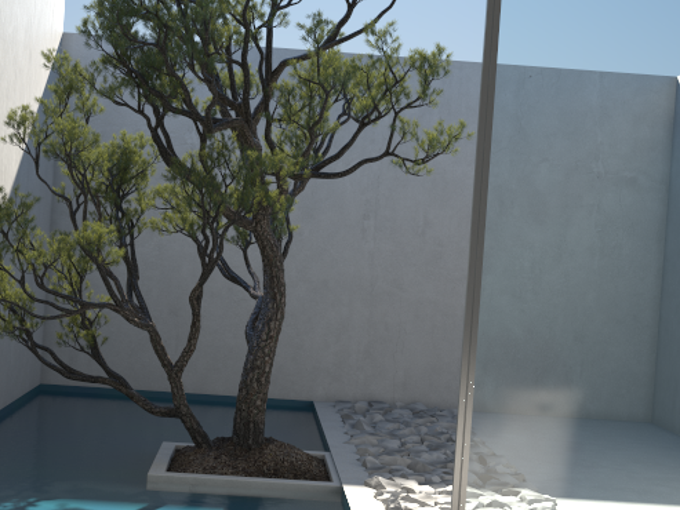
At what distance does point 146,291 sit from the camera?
9517 millimetres

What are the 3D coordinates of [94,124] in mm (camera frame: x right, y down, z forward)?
(-1921, -1018, 9481)

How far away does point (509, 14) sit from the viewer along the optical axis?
3767mm

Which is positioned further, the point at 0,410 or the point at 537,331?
the point at 0,410

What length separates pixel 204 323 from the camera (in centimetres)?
955

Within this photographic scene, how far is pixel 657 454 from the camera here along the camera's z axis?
3.81 metres

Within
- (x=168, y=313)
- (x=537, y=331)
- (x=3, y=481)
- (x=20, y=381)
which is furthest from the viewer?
(x=168, y=313)

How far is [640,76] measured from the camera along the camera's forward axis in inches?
149

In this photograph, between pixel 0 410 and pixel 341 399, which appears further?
pixel 341 399

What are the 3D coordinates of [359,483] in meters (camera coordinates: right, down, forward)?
(0.10, 1.19, 6.37)

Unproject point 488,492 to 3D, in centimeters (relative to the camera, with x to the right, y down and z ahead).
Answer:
(46, 74, 378)

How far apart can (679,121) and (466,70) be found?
5954 millimetres

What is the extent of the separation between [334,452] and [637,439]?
363cm

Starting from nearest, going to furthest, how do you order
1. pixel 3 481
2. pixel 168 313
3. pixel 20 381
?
pixel 3 481, pixel 20 381, pixel 168 313

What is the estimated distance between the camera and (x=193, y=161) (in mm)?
6114

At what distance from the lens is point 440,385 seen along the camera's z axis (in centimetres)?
968

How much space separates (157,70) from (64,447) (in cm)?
247

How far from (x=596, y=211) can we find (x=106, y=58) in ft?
9.75

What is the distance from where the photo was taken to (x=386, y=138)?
9.63 meters

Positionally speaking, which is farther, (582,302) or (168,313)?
(168,313)

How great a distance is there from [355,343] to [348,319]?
0.67 feet

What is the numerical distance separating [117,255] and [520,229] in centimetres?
270

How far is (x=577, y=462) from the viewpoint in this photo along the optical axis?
149 inches
